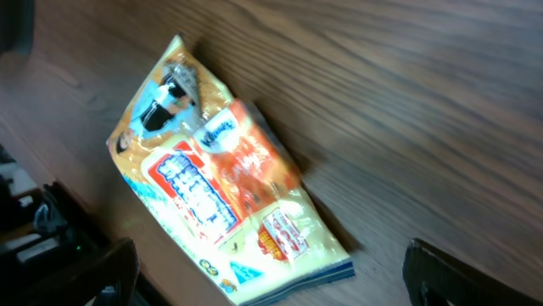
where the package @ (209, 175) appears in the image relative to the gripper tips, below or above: Above
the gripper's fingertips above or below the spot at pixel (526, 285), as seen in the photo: Above
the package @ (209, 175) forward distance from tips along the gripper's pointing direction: 112 mm
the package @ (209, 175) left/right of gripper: Left
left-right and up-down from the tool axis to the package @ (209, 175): Left 46 mm / down 33 mm
